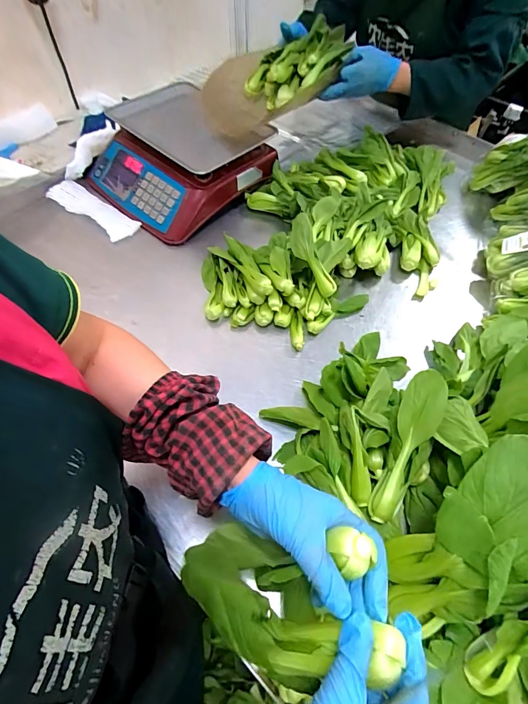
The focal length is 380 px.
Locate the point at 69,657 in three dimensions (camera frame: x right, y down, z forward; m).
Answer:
(-0.121, 0.190, 0.235)

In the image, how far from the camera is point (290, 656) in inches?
11.46

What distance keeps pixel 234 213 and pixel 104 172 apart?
1.037ft

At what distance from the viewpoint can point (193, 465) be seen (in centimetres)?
34.3

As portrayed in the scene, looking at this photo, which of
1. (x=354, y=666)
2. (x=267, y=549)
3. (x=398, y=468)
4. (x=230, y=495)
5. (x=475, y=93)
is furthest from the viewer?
(x=475, y=93)

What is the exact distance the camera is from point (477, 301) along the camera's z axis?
0.750 metres

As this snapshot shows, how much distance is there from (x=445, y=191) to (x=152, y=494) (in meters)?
0.863

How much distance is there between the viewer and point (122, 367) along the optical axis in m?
0.386

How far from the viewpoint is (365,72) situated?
0.829 m

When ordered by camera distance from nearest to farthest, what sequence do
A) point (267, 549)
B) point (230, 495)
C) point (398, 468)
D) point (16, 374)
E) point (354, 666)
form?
point (16, 374), point (354, 666), point (230, 495), point (267, 549), point (398, 468)

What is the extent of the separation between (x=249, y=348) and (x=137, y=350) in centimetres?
30.6

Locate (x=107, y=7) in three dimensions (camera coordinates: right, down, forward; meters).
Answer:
(-0.399, -0.880, 0.969)

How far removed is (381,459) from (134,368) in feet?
1.171

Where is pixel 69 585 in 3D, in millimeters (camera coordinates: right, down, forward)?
(-120, 144, 234)

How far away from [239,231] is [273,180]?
150mm

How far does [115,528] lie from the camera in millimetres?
287

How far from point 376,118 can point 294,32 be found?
1.164ft

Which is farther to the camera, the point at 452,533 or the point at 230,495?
the point at 452,533

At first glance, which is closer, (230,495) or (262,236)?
(230,495)

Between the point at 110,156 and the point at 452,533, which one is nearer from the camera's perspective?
the point at 452,533

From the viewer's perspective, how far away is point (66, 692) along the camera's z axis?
232mm

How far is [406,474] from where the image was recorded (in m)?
0.485

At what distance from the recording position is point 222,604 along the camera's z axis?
1.020 ft
